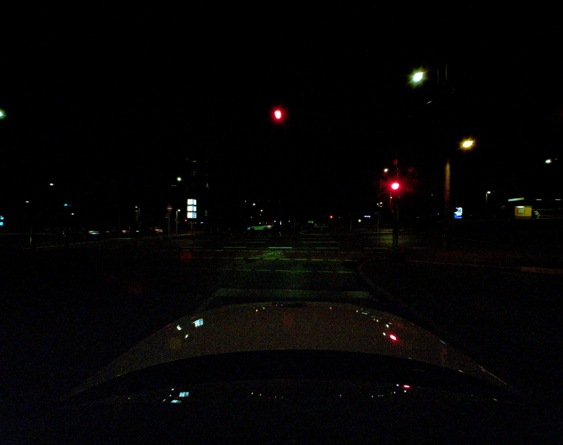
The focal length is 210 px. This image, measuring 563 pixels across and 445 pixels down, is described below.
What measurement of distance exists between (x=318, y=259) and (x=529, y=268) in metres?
6.33

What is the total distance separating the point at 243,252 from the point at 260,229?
96.4 ft

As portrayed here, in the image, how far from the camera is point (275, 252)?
10945 millimetres

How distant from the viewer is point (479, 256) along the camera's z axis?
8.26m

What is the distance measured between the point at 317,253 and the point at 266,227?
29.9 m

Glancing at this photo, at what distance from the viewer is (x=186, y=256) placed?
9.92m

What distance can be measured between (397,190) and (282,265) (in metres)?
5.48

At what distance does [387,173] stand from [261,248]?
4582 cm

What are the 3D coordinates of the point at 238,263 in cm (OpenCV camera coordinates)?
(-177, 159, 800)

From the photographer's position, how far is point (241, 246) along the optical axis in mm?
14300

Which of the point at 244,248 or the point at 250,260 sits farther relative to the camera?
the point at 244,248

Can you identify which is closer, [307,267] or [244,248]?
[307,267]

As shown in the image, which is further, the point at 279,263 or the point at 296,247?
the point at 296,247

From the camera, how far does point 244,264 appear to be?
8.04m

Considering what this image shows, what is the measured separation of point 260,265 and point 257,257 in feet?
5.28

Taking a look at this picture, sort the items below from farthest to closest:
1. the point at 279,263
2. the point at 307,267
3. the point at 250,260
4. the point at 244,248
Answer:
the point at 244,248
the point at 250,260
the point at 279,263
the point at 307,267

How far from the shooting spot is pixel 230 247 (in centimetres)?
1374

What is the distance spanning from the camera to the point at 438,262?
303 inches

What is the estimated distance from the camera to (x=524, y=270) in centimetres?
586

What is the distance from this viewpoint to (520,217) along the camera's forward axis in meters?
31.8

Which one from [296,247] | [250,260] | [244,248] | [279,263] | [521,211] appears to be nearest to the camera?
[279,263]

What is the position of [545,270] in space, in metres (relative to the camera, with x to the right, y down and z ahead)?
(7.09, 1.33, 5.73)

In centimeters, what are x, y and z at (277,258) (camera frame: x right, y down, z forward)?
(-33, 162, 931)
